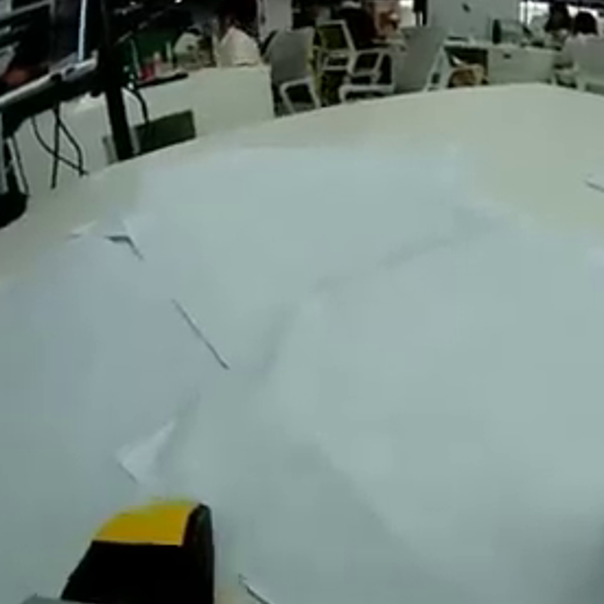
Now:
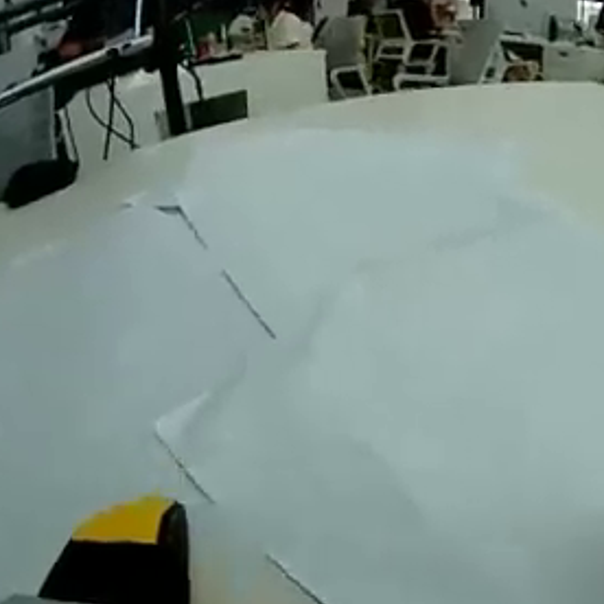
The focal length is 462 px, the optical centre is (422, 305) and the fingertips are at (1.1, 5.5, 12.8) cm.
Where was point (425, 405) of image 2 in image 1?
[387, 421]
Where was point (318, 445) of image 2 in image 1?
[283, 469]
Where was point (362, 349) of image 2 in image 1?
[320, 369]
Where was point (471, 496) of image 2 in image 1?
[438, 510]
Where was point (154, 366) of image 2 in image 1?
[112, 400]
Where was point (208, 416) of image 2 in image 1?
[177, 445]
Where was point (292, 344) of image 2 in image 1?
[250, 369]
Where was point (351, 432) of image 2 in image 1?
[315, 454]
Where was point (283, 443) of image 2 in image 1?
[248, 470]
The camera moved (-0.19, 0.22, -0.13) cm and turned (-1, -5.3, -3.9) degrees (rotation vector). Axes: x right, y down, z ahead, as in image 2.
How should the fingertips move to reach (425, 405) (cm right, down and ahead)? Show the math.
Match in image 1: (387, 421)
Lens distortion: small
Corrected for the turn = (387, 421) rotated by (1, 5.3, 3.9) degrees = (422, 411)
Disparity in y = 411 - 405 = 6 px, too small to triangulate
Depth by eye: about 15.2 cm
Right of the camera = (x - centre x) * depth / focal length = (425 - 422) * 15.2 / 462 = 0.1 cm
Down from the camera = (y - centre y) * depth / focal length = (405 - 305) * 15.2 / 462 = 3.3 cm
Offset = (right, down, depth) - fingertips = (0.1, 3.3, 15.2) - (1.1, 5.5, 12.8) = (-1.0, -2.2, 2.4) cm
Would closing now pinch that exact spot? no
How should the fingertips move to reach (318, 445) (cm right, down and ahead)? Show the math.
Match in image 1: (283, 469)
Lens distortion: too large to triangulate
Depth by eye: about 13.8 cm
Right of the camera: about -3.3 cm
Down from the camera: about 4.4 cm
Offset = (right, down, depth) - fingertips = (-3.3, 4.4, 13.8) - (1.1, 5.5, 12.8) = (-4.4, -1.1, 1.0) cm
Would closing now pinch that exact spot? maybe
